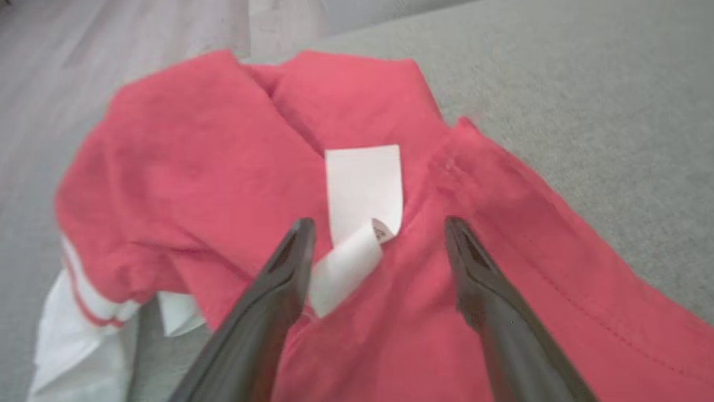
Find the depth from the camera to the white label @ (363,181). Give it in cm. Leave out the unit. 11.3
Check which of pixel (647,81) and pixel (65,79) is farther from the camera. pixel (65,79)
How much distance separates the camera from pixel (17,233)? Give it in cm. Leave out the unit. 23.5
